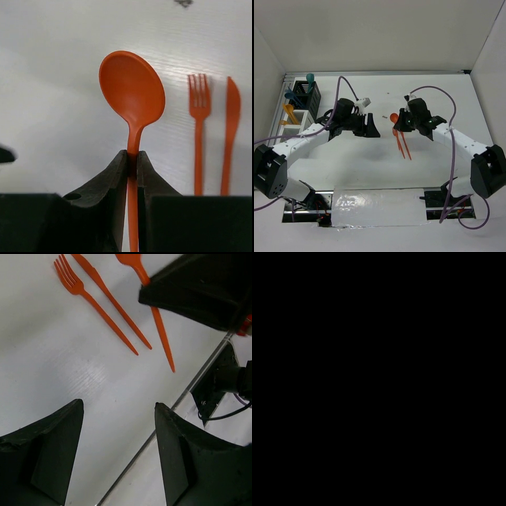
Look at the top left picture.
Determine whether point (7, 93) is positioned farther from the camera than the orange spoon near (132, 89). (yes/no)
yes
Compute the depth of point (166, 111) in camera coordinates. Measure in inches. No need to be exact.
About 10 inches.
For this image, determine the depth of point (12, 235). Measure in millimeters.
31 millimeters.
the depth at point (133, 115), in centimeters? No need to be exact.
Roughly 13 centimeters from the viewpoint.
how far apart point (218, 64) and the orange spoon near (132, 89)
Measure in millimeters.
Roughly 134 millimeters in a straight line.
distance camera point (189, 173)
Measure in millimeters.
Approximately 247 millimeters.
